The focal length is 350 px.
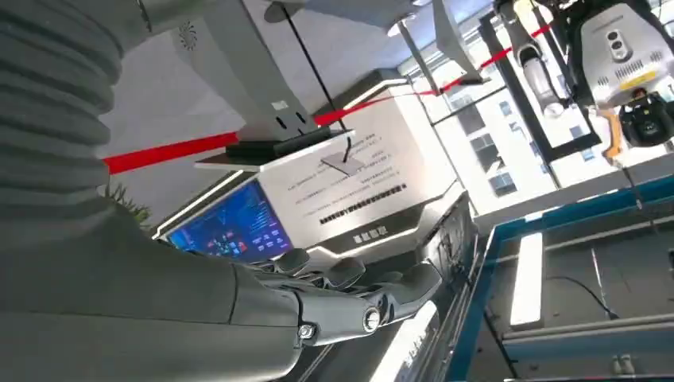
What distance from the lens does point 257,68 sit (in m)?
1.126

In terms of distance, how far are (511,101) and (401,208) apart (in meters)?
2.416

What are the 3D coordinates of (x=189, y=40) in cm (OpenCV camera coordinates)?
(-48.4, -49.7, 111.6)

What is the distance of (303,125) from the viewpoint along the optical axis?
1148 mm

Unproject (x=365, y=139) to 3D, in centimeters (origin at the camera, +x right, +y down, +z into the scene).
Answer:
(44.4, -86.0, 554.3)

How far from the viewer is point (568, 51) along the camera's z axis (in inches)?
59.89

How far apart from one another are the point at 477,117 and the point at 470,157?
68.4 centimetres

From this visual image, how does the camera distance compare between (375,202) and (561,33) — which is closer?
(561,33)

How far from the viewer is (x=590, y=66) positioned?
4.729ft

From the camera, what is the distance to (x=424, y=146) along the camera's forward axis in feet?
17.744

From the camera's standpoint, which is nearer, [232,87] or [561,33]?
[232,87]

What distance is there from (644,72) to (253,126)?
153.4 centimetres

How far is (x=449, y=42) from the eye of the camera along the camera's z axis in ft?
10.608

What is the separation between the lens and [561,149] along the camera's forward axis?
509.5cm

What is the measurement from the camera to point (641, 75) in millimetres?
1359

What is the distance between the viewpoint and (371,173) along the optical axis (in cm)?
562.8

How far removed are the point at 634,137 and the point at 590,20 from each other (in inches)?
22.75

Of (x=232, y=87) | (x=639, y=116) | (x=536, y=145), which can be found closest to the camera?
(x=232, y=87)

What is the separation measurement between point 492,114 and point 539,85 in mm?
4425

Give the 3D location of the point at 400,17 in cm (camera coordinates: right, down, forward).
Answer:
(64.1, -180.2, 350.2)

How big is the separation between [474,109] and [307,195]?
124.50 inches

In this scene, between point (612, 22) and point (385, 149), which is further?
point (385, 149)

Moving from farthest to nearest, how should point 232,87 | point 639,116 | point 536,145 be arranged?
point 536,145 → point 639,116 → point 232,87
